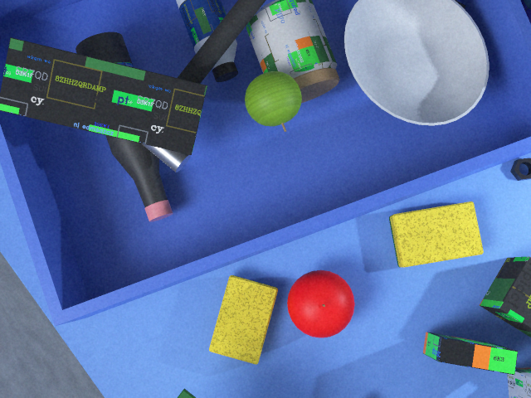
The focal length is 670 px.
1. Depth to the sponge @ (243, 319), please. Roughly is fine.
80 centimeters
2. How far from the sponge @ (243, 319) is the jar @ (294, 46)? Roughly is fine.
33 centimeters
3. Length of the straight line joining the bottle @ (202, 26) and the nut @ (517, 171)? Roughly is fine.
43 centimeters
4. If you measured straight from the spot at (41, 214) to the spot at (424, 156) with a ruler, what would you get? Roughly is fine.
47 centimeters
5. Along the viewing direction, how far away is the bottle @ (202, 26)? Roughly is fine.
81 centimeters
6. I need the actual distance from the spot at (304, 216) to the spot at (255, 270), not the on-screen one. Roughly is fine.
9 centimeters
7. How far off is the nut @ (517, 171) from whoever took this picture? Roughly is fine.
83 centimeters
8. What's the range from the camera to the spot at (424, 156)? Roughly is fine.
84 centimeters
